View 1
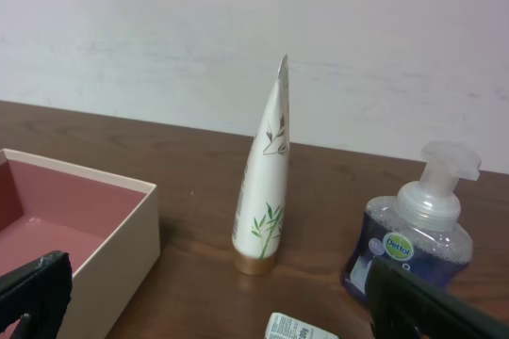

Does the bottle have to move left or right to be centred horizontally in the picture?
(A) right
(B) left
(B)
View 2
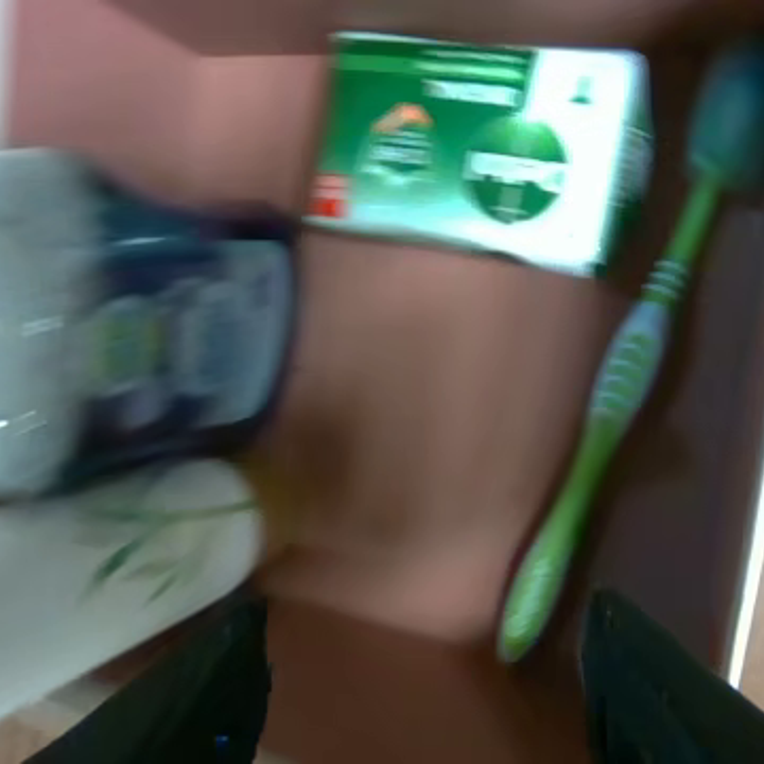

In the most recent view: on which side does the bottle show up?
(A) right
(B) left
(B)
